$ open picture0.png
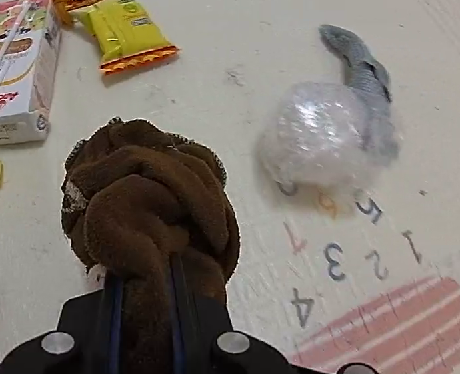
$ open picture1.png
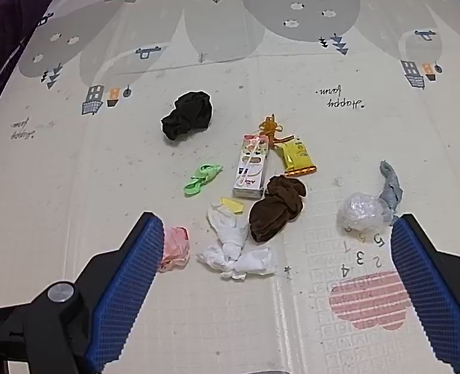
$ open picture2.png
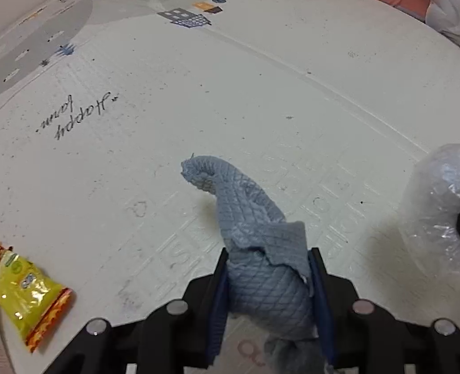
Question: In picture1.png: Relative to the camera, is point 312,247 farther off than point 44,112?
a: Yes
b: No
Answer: b

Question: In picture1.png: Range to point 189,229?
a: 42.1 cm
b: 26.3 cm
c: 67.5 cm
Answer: c

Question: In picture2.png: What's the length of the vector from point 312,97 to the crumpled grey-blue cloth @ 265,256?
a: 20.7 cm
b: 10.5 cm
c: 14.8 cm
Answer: a

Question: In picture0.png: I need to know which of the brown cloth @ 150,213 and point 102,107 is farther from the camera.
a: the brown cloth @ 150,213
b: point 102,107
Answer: b

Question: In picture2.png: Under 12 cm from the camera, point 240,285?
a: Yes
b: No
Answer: a

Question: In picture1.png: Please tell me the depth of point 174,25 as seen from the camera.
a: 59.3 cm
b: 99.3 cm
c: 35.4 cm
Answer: b

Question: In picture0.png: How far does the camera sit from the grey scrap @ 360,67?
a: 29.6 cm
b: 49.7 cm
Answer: a

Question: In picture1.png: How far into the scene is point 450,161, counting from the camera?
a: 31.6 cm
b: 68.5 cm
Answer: b

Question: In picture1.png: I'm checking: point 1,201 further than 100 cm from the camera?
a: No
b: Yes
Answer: a

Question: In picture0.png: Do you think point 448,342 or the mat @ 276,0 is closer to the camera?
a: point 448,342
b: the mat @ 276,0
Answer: a

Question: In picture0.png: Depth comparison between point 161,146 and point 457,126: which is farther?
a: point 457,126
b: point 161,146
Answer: a

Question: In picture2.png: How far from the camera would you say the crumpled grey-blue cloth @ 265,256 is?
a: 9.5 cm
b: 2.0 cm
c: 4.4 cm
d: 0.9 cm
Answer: a

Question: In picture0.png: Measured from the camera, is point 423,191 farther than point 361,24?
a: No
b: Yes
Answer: a

